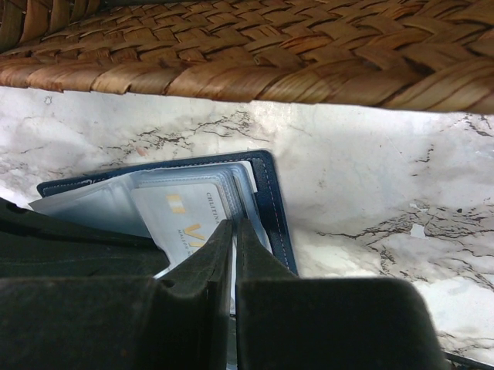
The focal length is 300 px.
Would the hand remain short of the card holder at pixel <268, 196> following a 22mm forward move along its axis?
No.
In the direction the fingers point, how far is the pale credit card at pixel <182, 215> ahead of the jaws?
11mm.
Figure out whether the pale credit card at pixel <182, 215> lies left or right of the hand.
Left.
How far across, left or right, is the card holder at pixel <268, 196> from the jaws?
Right 15mm.
